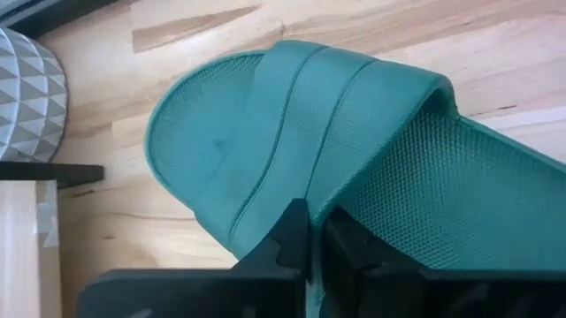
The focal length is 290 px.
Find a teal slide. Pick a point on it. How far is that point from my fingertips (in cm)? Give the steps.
Where the fingertips would meet: pixel (311, 208), depth ≈ 10.9 cm
Teal slide: pixel (303, 119), depth ≈ 11.4 cm
Forward = object depth − fingertip depth = 11.4 − 10.9 = 0.5 cm
Right of the fingertips ≈ -0.3 cm
Down from the fingertips ≈ -3.4 cm
Distance = √(forward² + right² + down²) = √(0.5² + (-0.3)² + (-3.4)²) = 3.4 cm
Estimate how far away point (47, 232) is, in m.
0.177
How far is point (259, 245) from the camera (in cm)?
6.9
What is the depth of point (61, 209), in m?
0.231
